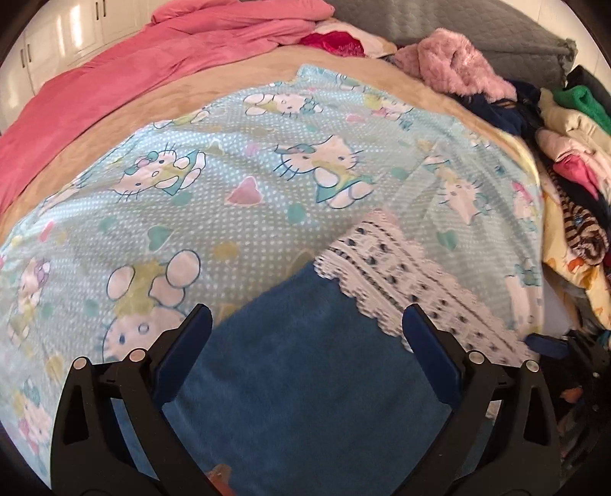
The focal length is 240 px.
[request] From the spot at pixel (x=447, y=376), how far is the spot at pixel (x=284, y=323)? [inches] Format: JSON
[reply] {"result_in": 3.7}
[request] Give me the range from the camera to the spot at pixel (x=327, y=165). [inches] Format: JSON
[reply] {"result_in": 9.0}
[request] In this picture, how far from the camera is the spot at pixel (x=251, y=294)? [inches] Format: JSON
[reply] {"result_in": 6.1}
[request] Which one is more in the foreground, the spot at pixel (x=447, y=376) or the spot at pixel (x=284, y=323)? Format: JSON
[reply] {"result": "spot at pixel (x=447, y=376)"}
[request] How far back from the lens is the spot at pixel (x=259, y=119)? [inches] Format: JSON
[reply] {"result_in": 11.0}
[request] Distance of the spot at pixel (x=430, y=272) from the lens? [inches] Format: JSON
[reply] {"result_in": 5.8}
